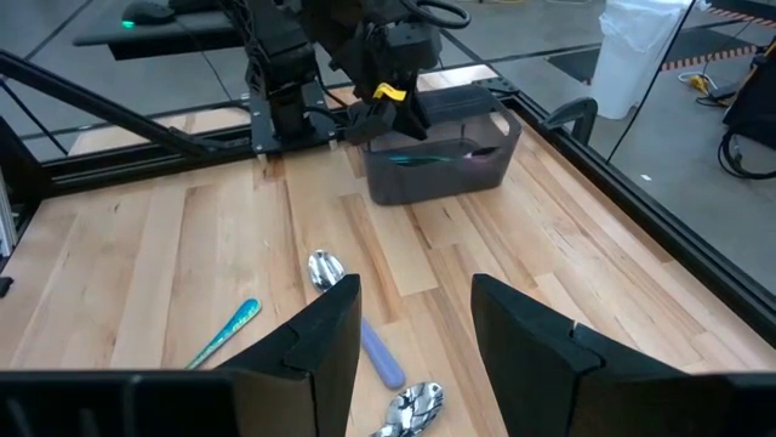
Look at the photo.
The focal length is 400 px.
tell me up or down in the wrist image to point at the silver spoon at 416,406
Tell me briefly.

Go down to aim at the silver spoon at 416,406.

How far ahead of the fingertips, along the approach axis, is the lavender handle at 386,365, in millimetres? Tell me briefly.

179 millimeters in the pointing direction.

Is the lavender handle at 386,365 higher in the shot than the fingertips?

No.

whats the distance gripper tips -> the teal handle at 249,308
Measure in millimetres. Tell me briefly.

That's about 327 millimeters.

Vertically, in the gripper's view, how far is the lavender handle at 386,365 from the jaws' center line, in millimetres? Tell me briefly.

Approximately 182 millimeters down.

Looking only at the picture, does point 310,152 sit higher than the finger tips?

Yes.

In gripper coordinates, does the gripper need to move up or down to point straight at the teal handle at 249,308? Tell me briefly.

The gripper should go down.

